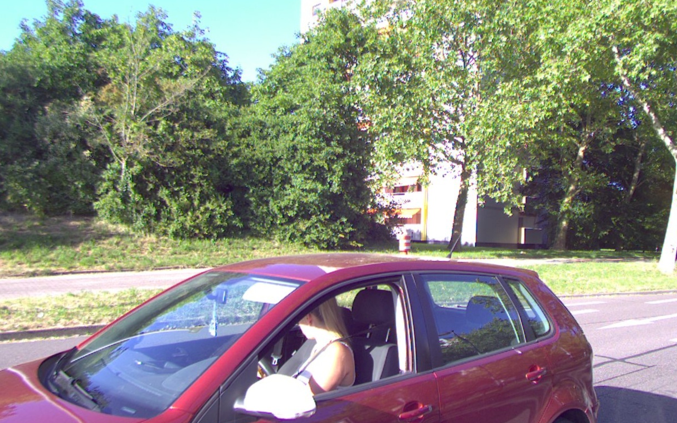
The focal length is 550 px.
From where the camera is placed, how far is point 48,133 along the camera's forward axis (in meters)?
19.9

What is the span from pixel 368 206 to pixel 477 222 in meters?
20.9

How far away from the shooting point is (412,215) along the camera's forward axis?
47.7m

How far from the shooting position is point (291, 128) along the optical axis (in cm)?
2288

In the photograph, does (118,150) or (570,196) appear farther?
(570,196)

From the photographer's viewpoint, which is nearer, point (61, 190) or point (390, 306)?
point (390, 306)

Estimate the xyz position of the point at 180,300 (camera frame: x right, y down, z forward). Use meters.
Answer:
(-0.80, 0.44, 2.80)

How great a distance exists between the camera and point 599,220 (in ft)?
128

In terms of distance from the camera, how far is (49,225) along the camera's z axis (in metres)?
18.4

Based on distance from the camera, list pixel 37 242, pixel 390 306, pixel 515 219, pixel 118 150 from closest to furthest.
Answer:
pixel 390 306, pixel 37 242, pixel 118 150, pixel 515 219

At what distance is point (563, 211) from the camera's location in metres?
35.5

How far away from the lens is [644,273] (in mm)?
20309

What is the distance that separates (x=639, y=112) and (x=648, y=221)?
45.2 ft

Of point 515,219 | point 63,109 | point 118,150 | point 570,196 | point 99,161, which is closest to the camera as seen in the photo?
point 118,150

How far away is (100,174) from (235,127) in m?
5.68

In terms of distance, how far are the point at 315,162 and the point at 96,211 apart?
8326mm

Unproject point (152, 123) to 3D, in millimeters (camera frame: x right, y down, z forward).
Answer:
(-6884, -3107, 20975)

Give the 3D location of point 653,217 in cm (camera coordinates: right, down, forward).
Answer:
(2228, 43, 3841)

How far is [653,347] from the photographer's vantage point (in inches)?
321

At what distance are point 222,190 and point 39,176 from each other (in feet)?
24.2

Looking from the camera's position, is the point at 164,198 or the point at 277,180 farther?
the point at 277,180

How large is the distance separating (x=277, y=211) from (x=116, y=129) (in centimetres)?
645

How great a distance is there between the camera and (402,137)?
70.6 feet
